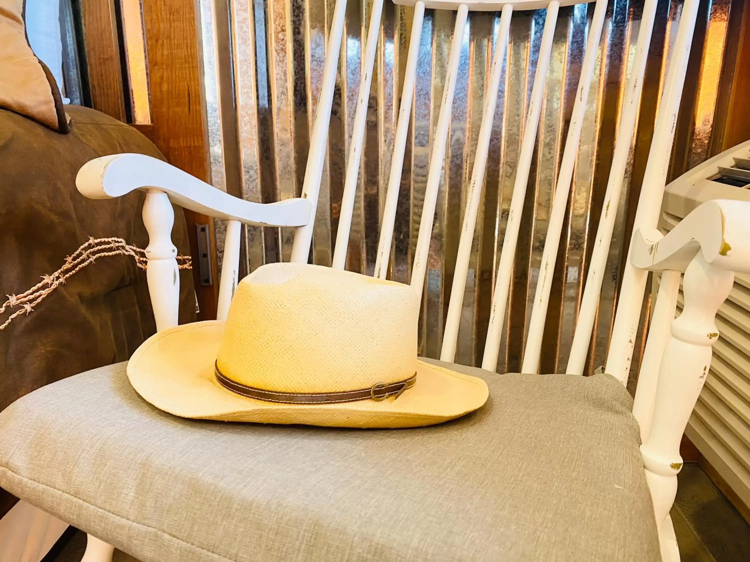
Need to know how long the creased hat crown near (319, 330) is before moving on. A rough figure will do. 7 in
Need the hat brim's length. A rough figure will do. 14 in
Tell me how long the straw cowboy hat is, end to end. A rough figure will do. 13 in
What is the distance between the camera and the straw cowboy hat? A rough figure will do. 24 in
